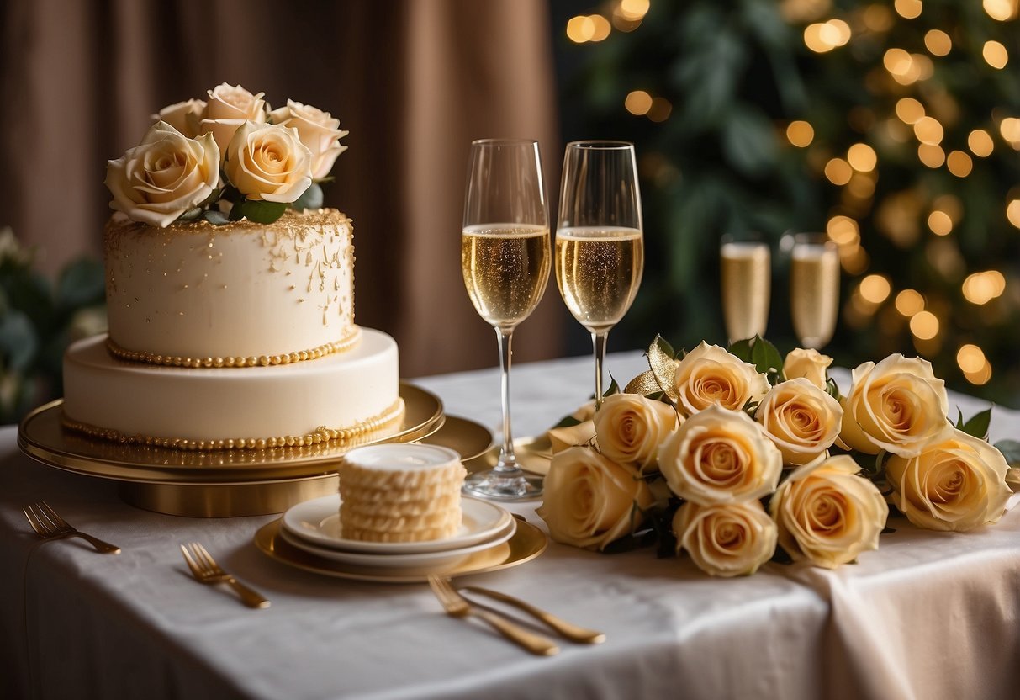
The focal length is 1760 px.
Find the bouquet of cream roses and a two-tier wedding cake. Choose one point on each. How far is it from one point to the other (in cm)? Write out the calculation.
Bouquet of cream roses: pixel (226, 161), depth ~ 117.6 cm
Two-tier wedding cake: pixel (231, 292), depth ~ 119.8 cm
Difference in the image plane ~ 8.7 cm
Depth difference = 119.8 - 117.6 = 2.2 cm
Total distance = sqrt(difference in the image plane**2 + depth difference**2) = sqrt(8.7**2 + 2.2**2) = 9.0 cm
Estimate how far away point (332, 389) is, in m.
1.199
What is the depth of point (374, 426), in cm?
123.2
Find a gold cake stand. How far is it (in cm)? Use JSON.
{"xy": [234, 469], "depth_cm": 113.0}
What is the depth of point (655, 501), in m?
1.079
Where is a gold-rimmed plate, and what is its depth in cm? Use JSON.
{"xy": [465, 566], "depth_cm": 102.8}
